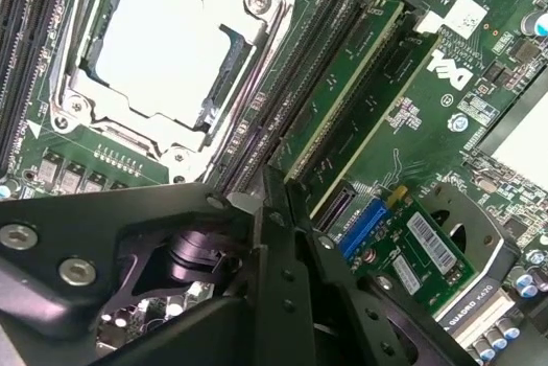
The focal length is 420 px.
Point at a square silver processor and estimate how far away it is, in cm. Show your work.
Position in the image: (180, 40)
Endpoints: (87, 9), (258, 82)
Span in pixels = √((258 − 87)² + (82 − 9)²) = 186 px
Real span ≈ 6.9 cm
Distance from the camera = focal length × real span / span in pixels = 420 × 6.9 / 186 = 15.6 cm
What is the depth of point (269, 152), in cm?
18.2
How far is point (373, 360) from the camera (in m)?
0.080
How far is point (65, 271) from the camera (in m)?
0.071
